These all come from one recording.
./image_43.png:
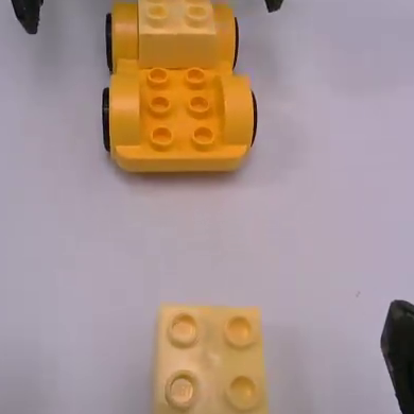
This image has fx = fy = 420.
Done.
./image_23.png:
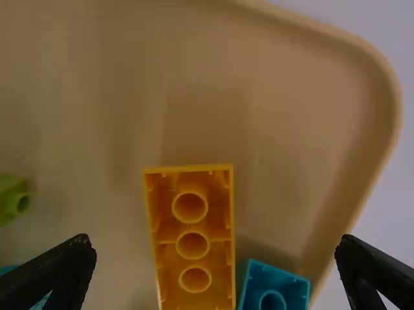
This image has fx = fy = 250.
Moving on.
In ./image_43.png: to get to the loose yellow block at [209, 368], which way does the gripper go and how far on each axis right: 0.8 cm / down: 2.8 cm / forward: 1.2 cm
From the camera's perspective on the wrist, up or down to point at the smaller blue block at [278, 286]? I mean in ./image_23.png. down
